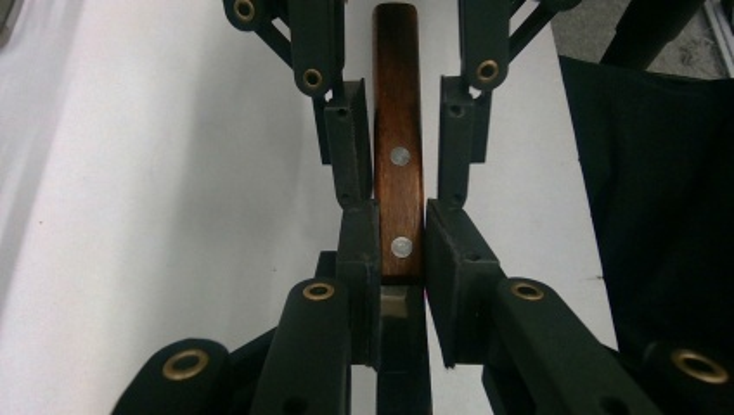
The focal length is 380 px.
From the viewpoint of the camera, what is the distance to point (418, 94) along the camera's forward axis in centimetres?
10.1

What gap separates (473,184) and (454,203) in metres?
0.053

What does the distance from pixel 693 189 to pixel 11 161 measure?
36.4cm

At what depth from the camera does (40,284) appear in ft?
0.491

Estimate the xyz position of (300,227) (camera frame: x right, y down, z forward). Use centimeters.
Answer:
(-2.8, 0.8, 15.6)

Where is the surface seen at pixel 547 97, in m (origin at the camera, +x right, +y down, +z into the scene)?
(0.083, -0.051, 0.172)

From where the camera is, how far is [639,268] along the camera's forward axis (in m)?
0.230

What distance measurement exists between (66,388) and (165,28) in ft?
0.537

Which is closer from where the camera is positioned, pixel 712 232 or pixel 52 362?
pixel 52 362

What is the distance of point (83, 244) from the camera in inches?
6.07

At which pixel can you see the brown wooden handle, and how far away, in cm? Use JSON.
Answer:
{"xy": [399, 163], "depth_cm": 9.7}

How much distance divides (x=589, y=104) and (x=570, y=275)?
5.98 inches

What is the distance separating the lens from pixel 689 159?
23.5 cm

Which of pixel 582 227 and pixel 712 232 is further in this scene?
pixel 712 232

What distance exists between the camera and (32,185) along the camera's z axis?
16.2 centimetres

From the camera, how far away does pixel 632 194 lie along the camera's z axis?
23.5 cm

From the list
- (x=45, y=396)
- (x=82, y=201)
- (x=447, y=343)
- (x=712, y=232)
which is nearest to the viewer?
(x=447, y=343)

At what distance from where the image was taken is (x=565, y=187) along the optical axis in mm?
160
